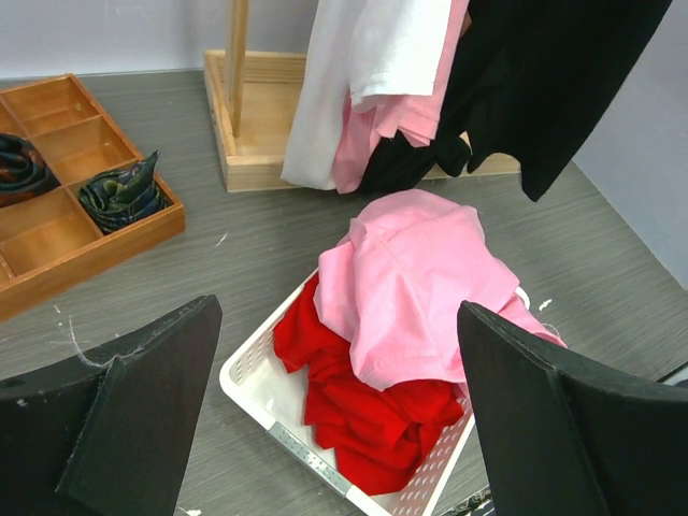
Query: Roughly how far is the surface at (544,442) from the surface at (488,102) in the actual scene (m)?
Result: roughly 0.407 m
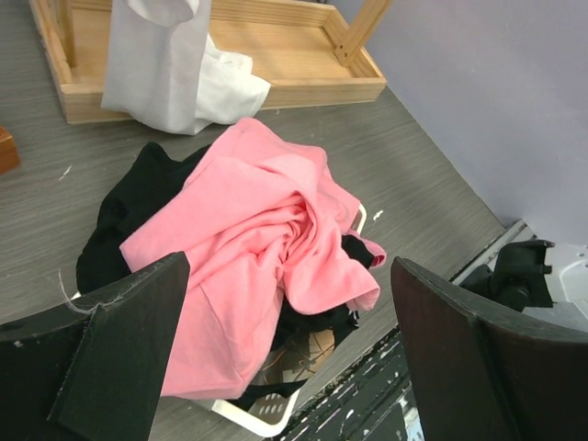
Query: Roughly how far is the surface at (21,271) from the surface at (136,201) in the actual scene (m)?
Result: roughly 0.162 m
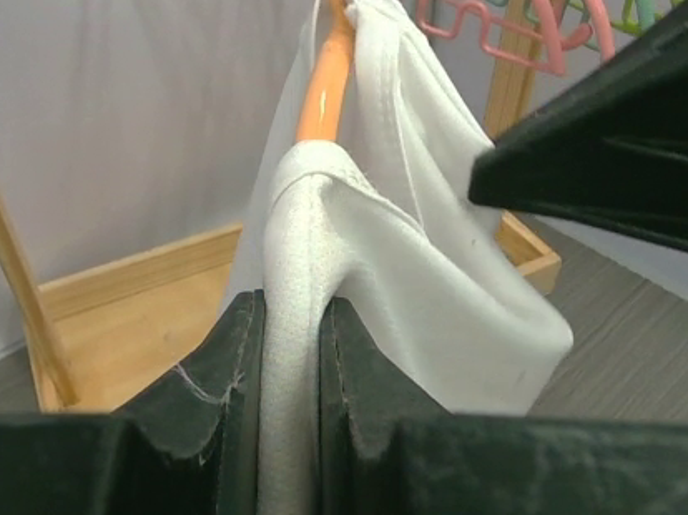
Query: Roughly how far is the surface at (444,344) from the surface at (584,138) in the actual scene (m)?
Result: roughly 0.066 m
